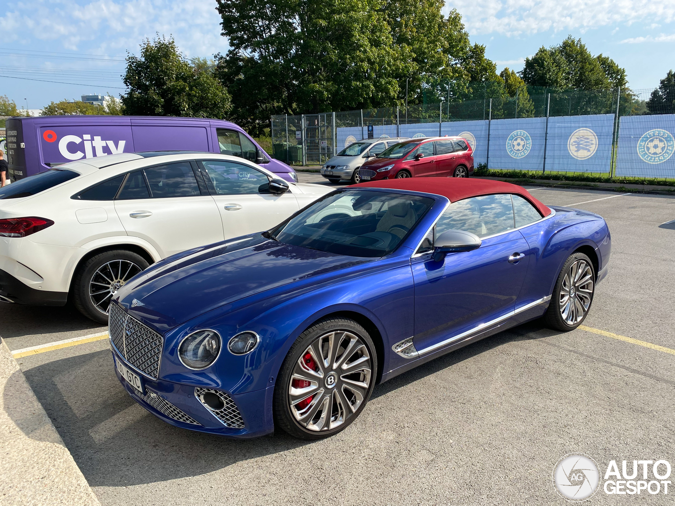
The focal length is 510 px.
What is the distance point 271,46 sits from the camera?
35.8 metres

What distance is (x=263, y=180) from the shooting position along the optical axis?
6305 mm

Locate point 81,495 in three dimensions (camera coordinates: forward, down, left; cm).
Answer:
(235, 112, 118)

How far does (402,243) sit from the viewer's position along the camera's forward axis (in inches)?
138

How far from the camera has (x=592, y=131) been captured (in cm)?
1678

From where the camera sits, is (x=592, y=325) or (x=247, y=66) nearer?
(x=592, y=325)

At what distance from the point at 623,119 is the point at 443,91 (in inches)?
644

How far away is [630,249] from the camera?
7855 mm

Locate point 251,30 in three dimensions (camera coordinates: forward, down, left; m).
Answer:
(37.44, -16.32, 6.28)

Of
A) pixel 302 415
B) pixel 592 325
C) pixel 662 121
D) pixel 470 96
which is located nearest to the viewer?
pixel 302 415

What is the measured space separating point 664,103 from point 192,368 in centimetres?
1674

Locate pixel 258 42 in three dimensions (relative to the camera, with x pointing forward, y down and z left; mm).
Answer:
(36281, -14995, 5655)

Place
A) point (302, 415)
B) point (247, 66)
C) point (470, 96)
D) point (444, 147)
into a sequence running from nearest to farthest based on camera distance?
point (302, 415)
point (444, 147)
point (470, 96)
point (247, 66)

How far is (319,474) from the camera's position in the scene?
271 cm

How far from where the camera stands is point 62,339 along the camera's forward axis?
4.62 metres

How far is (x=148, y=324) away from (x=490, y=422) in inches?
84.7

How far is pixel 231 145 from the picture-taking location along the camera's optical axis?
9.84 metres

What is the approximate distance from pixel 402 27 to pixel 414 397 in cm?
4532

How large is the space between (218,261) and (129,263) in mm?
1929

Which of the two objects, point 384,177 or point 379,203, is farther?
point 384,177

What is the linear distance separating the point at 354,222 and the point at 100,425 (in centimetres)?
221

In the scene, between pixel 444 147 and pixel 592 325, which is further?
pixel 444 147

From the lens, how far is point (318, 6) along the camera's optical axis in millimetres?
34375
